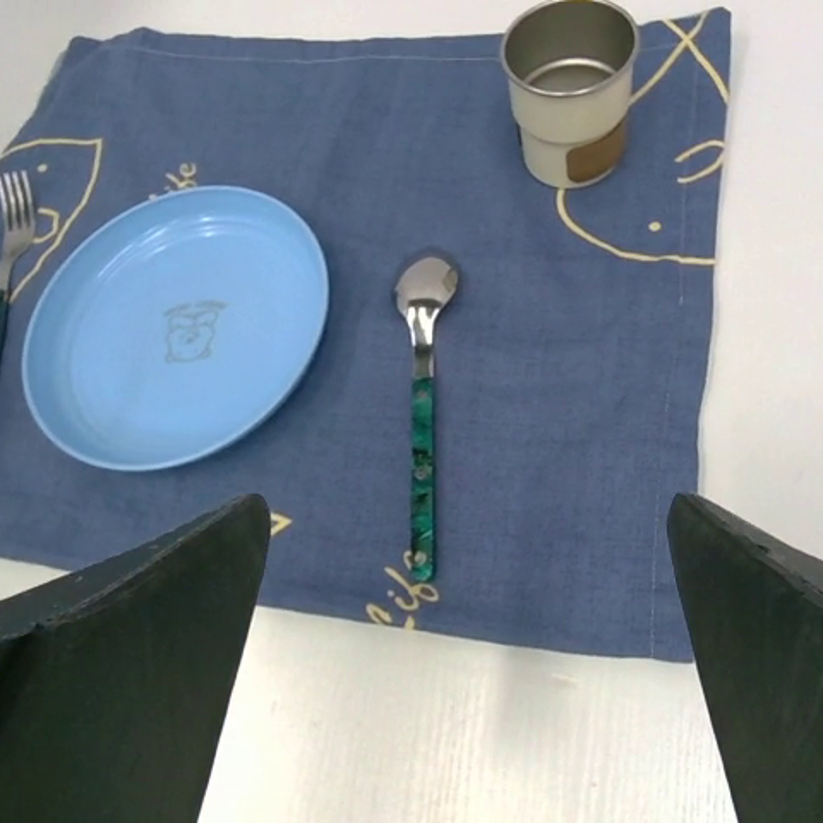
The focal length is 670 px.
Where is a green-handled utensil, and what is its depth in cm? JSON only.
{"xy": [12, 184], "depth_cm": 50.6}
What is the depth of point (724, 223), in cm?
40.9
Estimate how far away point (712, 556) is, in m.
0.12
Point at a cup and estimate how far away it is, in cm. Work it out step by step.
Pixel: (570, 50)
Edges: (510, 94), (630, 94)
Size in pixels = 630 - 510 = 120 px
Physical size ≈ 6.8 cm
Depth = focal length × physical size / size in pixels = 670 × 6.8 / 120 = 38.0 cm
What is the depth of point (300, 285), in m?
0.42
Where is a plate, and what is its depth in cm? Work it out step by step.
Pixel: (172, 333)
Edges: (28, 402), (321, 256)
Size in pixels = √((321 - 28)² + (402 - 256)²) = 327 px
Physical size ≈ 19.6 cm
Depth = focal length × physical size / size in pixels = 670 × 19.6 / 327 = 40.2 cm
